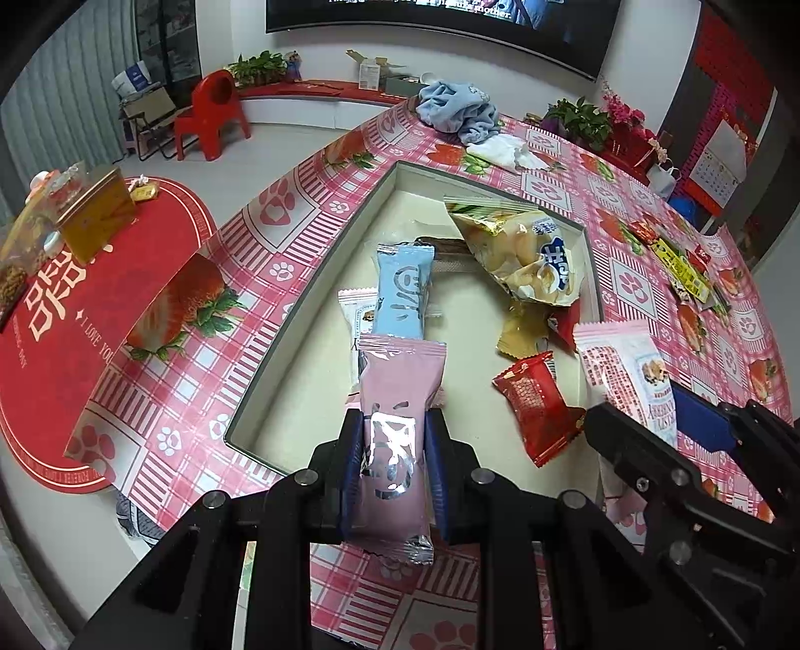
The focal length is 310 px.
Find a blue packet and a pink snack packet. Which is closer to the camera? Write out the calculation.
Blue packet: at (404, 267), depth: about 18.2 cm
Pink snack packet: at (401, 378), depth: about 12.7 cm
Comparison: 12.7 < 18.2
Answer: pink snack packet
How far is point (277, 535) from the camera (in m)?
0.056
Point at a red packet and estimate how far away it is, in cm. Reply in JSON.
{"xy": [548, 423], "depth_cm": 16.1}
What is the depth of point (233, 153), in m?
1.361
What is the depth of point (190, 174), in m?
1.258
